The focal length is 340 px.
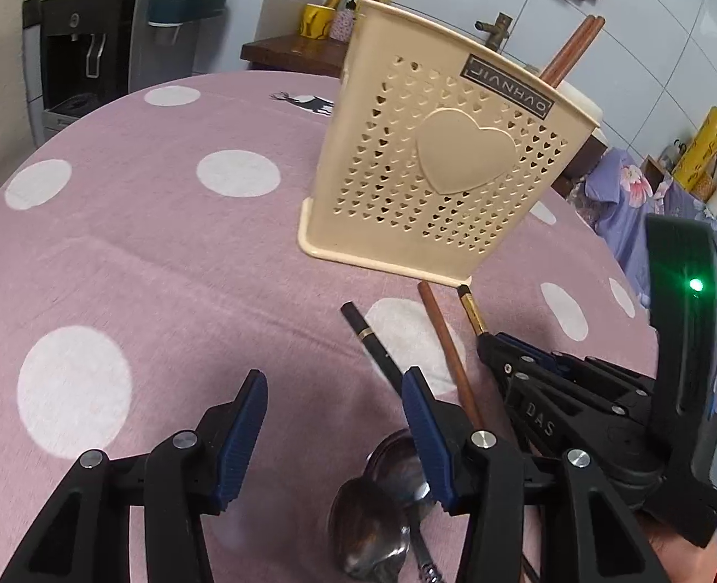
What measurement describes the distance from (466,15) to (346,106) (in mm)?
1009

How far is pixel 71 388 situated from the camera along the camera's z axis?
0.110 m

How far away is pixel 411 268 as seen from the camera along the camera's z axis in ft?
0.749

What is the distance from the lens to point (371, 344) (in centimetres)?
18.1

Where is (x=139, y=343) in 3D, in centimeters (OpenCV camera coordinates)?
(-10.8, 2.6, 13.8)

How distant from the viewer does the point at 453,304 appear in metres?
0.228

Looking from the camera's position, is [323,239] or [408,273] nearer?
[323,239]

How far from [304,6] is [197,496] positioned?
1042 mm

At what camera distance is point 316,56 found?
581 mm

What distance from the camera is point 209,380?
14.2cm

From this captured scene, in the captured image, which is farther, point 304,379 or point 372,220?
point 372,220

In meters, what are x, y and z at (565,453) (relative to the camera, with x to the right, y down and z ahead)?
(0.053, 0.040, 0.065)

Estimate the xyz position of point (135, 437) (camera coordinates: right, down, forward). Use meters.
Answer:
(-0.096, 0.064, 0.112)

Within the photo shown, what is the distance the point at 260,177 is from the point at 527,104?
199mm

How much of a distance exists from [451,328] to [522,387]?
8.3 centimetres

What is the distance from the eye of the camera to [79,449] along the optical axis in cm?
9.6

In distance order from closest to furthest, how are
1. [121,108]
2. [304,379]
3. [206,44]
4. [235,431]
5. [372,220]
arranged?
1. [235,431]
2. [304,379]
3. [372,220]
4. [121,108]
5. [206,44]

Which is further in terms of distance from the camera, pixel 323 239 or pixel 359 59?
pixel 323 239

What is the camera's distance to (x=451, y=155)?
0.157 m

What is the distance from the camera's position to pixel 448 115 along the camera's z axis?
5.48 inches

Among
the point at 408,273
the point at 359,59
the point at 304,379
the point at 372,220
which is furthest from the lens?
the point at 408,273

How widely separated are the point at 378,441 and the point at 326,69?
2.181ft

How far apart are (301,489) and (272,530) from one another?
0.023 meters
